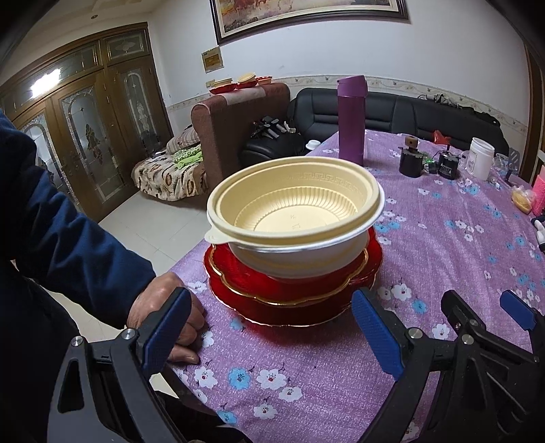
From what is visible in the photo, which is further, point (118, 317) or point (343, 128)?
point (343, 128)

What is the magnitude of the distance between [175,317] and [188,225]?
1741mm

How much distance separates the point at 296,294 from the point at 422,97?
6.121ft

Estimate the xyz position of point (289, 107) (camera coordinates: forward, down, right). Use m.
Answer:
(1.598, -1.065, 0.154)

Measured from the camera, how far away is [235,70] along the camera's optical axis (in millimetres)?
1773

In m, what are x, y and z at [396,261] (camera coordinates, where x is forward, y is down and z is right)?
(0.246, 0.043, 0.170)

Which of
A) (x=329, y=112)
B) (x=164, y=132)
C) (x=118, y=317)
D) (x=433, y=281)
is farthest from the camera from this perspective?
(x=164, y=132)

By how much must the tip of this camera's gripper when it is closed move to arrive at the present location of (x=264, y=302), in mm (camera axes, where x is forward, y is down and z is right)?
(25, 22, -5)

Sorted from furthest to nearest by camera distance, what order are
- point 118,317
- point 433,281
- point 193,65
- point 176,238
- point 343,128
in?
point 193,65 → point 176,238 → point 343,128 → point 433,281 → point 118,317

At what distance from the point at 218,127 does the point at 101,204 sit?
221.2 cm

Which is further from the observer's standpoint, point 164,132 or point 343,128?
point 164,132

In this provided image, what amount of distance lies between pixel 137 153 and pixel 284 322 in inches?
128.19

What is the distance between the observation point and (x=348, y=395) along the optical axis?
13.4cm

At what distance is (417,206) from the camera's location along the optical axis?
32.5cm

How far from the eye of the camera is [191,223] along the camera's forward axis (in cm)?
170.4

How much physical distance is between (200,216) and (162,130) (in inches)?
79.72

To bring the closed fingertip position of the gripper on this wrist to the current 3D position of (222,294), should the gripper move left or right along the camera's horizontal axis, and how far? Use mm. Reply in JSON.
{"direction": "left", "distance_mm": 48}

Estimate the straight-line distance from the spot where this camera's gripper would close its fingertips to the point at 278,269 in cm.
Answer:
1.8

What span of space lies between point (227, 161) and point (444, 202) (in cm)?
130.6

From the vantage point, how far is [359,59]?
46.41 inches

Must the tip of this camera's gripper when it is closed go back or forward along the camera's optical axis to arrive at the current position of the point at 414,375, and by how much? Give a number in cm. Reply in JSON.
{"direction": "back", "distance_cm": 8.7}

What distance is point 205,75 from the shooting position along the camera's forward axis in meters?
1.96

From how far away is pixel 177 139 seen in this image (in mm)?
1984

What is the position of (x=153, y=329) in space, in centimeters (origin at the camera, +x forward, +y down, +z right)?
(7.2, 4.2, -5.0)

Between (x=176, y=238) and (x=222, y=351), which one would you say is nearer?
(x=222, y=351)

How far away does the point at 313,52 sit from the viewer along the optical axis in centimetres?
131.3

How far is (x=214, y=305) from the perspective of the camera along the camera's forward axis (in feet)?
0.75
